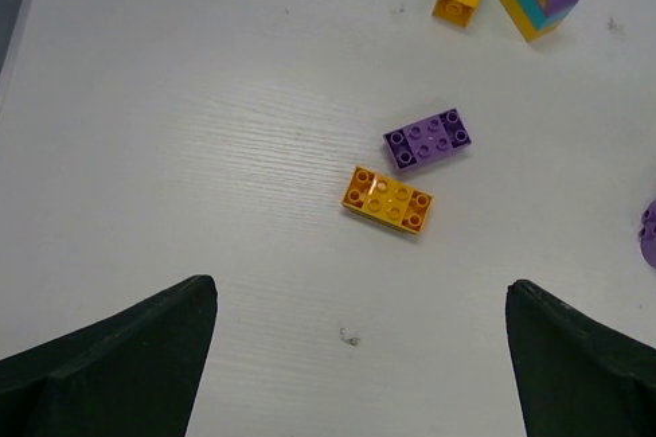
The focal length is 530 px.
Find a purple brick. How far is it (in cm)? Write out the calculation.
Position in the image: (433, 139)
Edges: (391, 155), (464, 127)
Size in pixels = √((464 − 391)² + (155 − 127)²) = 78 px
Real size ≈ 6.2 cm
Distance from the camera = focal length × real size / size in pixels = 530 × 6.2 / 78 = 42.1 cm
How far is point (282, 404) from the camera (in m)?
0.376
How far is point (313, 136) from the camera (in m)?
0.412
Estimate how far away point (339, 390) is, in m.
0.382
